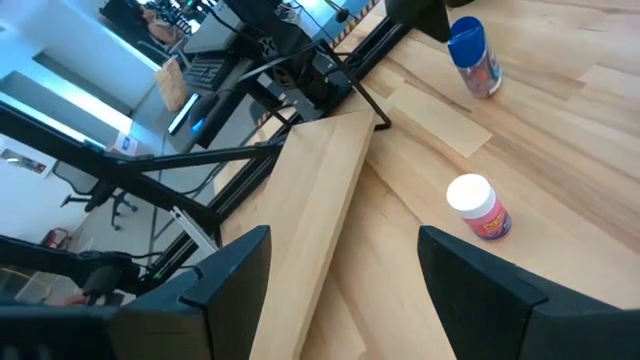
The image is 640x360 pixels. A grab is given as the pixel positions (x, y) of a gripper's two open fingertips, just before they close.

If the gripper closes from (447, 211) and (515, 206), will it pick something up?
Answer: Yes

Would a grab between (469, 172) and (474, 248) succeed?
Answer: Yes

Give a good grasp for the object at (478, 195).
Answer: [[451, 223], [507, 189]]

